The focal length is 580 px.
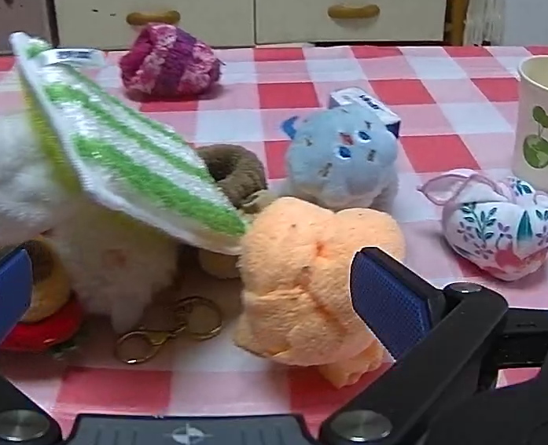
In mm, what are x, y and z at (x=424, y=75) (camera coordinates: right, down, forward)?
(128, -119, 476)

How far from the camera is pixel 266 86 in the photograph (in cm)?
45.9

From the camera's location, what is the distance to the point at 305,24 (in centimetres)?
138.2

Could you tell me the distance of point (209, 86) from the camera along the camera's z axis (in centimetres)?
45.7

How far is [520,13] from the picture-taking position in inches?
50.46

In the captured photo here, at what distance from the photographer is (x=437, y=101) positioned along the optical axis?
438 millimetres

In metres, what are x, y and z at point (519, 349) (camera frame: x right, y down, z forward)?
(0.040, 0.022, 0.088)

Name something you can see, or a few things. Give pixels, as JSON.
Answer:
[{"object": "light blue plush", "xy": [341, 156]}, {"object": "small blue carton", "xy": [367, 101]}, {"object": "key ring", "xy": [156, 339]}, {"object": "green striped cloth", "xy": [125, 152]}, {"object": "orange plush", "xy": [314, 277]}, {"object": "floral pouch", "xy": [502, 226]}]

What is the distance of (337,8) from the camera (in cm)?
135.7

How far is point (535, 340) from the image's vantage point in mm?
87

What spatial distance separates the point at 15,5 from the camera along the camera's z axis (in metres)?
1.352
